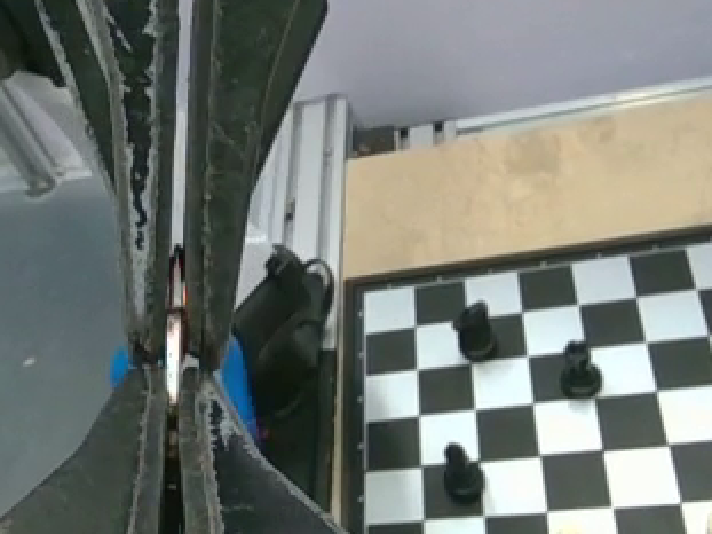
The point at column 44, row 296 has a depth from the camera of 0.832 metres.
The point at column 216, row 124 has a depth from the camera of 0.134 metres.
The point at column 1, row 532 has a depth from the camera of 0.080 metres.
The point at column 40, row 406 has a depth from the camera of 0.756 metres.
